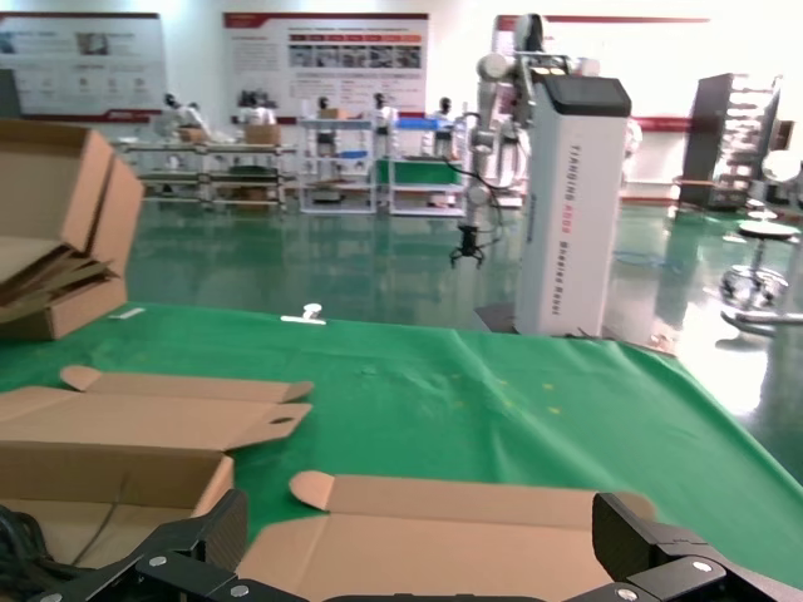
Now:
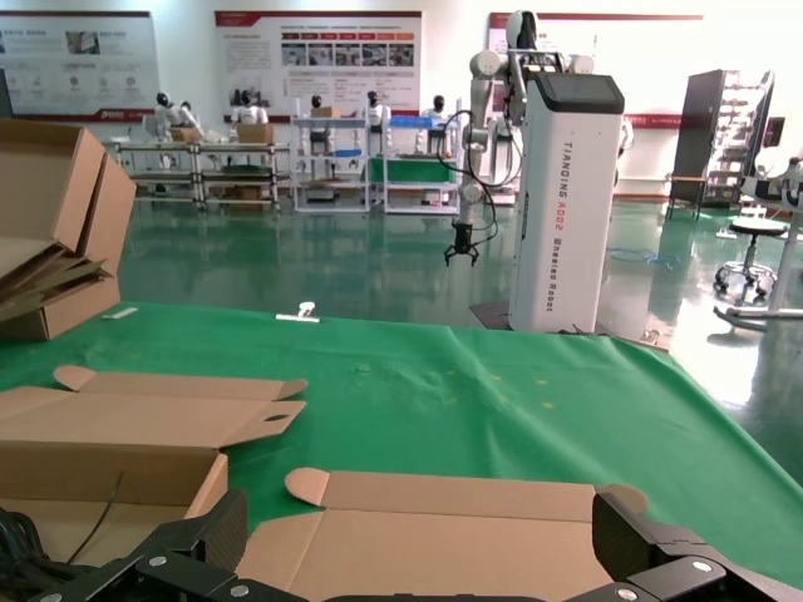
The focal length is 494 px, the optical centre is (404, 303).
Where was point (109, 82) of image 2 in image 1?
[118, 82]
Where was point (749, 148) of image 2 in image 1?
[757, 152]
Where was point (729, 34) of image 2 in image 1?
[738, 37]
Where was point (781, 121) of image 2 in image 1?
[789, 124]
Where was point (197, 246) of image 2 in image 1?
[204, 246]
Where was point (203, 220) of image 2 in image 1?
[210, 220]
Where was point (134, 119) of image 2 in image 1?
[142, 120]
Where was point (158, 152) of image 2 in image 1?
[166, 152]
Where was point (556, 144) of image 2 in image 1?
[563, 147]
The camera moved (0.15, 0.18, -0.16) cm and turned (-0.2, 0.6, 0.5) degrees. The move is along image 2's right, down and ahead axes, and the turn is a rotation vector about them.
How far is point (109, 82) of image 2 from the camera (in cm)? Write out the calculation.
Same point in image 1: (118, 82)
Lens distortion: small
With the camera's turn undone = (118, 82) rotated by (0.2, -0.6, -0.5) degrees = (109, 81)
Parallax in y = 81 − 82 = -1 px, too small to triangulate
Depth by eye ≈ 526.3 cm
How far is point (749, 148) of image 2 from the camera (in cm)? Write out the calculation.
Same point in image 1: (757, 152)
Lens distortion: small
With the camera's turn undone = (757, 152) rotated by (0.2, -0.6, -0.5) degrees = (748, 148)
Parallax in x = 748 − 749 = -1 px, too small to triangulate
Depth by eye ≈ 471.6 cm
